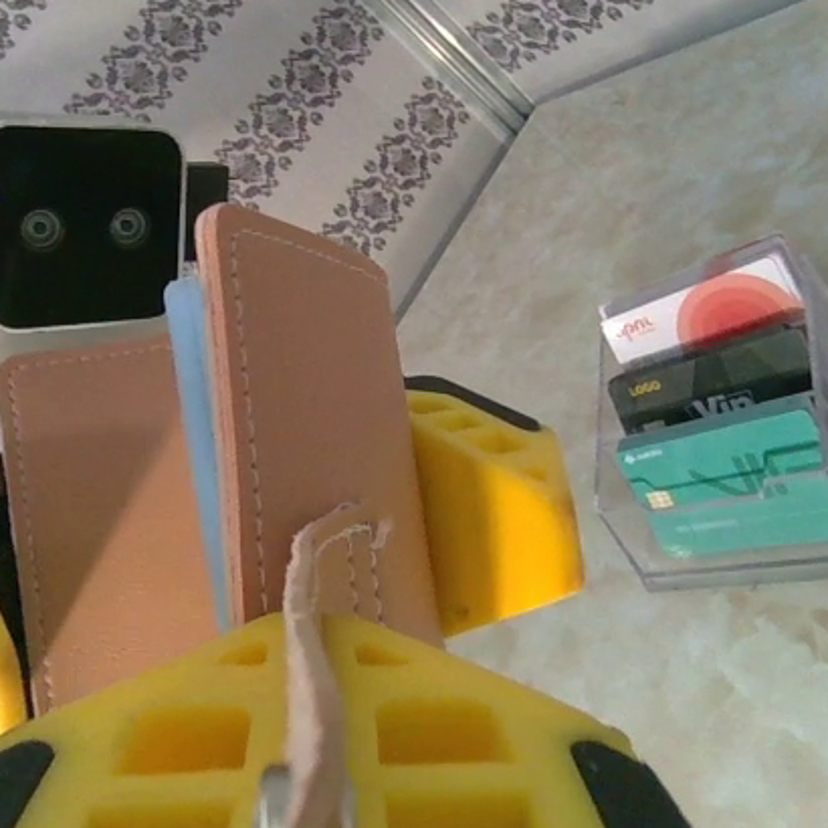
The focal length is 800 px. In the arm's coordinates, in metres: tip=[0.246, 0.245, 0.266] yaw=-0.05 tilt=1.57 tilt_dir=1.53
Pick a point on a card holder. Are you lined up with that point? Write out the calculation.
Card holder: at (118, 600)
Spot straight below the gripper: right of the image
Gap right in the image ≈ -0.048 m
Gap up in the image ≈ 0.046 m
Image right, in the arm's axes = (cos(yaw), sin(yaw)) = (cos(-0.05), sin(-0.05)) = (0.999, -0.050)
Image up, in the arm's axes = (-sin(yaw), cos(yaw)) = (0.050, 0.999)
Move = gap right · image right + gap up · image up = -0.048 · (0.999, -0.050) + 0.046 · (0.050, 0.999) = (-0.046, 0.048) m
New position = tip + move = (0.246, 0.245) + (-0.046, 0.048) = (0.200, 0.293) m
Length of the move = √((-0.046)² + 0.048²) = 0.066 m
Lined up (within 0.02 m)? 0.066 ≥ 0.02, so no
